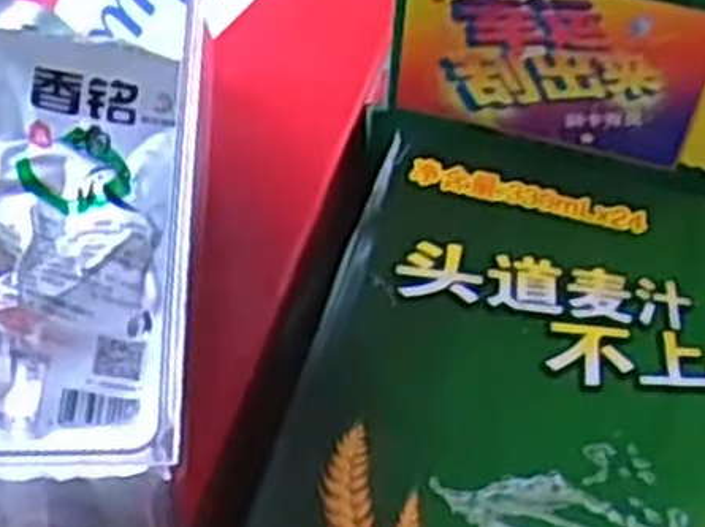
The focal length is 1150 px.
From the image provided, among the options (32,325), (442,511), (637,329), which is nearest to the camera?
(32,325)

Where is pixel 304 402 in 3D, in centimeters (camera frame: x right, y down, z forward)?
(-1.8, 5.3, 43.2)

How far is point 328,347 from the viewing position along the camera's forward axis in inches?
17.60

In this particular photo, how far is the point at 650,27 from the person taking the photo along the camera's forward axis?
438mm

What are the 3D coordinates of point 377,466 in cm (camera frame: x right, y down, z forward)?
(0.9, 7.3, 41.1)

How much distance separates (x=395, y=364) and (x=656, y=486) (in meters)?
0.103

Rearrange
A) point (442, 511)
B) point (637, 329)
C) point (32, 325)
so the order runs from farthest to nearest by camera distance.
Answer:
point (637, 329) > point (442, 511) > point (32, 325)

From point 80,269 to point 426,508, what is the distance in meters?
0.146

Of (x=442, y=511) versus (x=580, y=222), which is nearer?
(x=442, y=511)

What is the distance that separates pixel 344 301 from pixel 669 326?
0.124 metres

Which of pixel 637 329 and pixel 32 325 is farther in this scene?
pixel 637 329

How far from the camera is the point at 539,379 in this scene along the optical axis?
0.437 meters

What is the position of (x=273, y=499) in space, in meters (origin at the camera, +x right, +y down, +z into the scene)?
(-0.028, 0.084, 0.405)

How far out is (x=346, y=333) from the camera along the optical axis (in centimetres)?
44.9

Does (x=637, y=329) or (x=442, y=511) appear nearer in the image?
(x=442, y=511)

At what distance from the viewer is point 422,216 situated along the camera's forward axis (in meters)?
0.480

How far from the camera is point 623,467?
0.416 metres

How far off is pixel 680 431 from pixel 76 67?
25.9cm

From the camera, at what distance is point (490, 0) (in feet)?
1.481

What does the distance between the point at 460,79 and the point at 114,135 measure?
0.147 meters

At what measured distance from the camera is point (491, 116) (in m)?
0.493

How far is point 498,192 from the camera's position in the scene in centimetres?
48.5

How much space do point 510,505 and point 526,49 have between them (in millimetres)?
178
